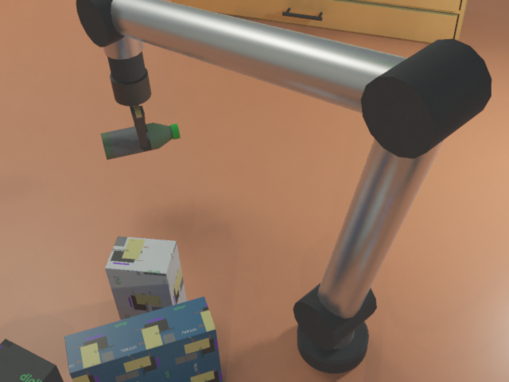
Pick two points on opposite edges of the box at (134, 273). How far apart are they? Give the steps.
Physical size ≈ 11.3 cm
Edges: (109, 281), (179, 261)
Size in the image = √((179 − 109)² + (281 − 261)²) = 73 px
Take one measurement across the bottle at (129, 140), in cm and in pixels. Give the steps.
Physical size ≈ 14.4 cm
Edges: (103, 146), (178, 130)
Size in the image = √((178 − 103)² + (146 − 130)²) = 77 px
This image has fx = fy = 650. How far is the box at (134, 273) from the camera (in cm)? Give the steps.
Distance = focal length × physical size ÷ size in the image = 650 × 11.3 ÷ 73 = 100.6 cm
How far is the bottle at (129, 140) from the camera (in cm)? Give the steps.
Distance = focal length × physical size ÷ size in the image = 650 × 14.4 ÷ 77 = 121.6 cm
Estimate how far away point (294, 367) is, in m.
1.031
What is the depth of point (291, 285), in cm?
115.1
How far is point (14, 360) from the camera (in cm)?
96.6
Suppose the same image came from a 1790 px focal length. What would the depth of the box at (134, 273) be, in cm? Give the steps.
Distance = focal length × physical size ÷ size in the image = 1790 × 11.3 ÷ 73 = 277.1 cm
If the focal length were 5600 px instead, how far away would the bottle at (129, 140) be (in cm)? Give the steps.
Distance = focal length × physical size ÷ size in the image = 5600 × 14.4 ÷ 77 = 1047.3 cm
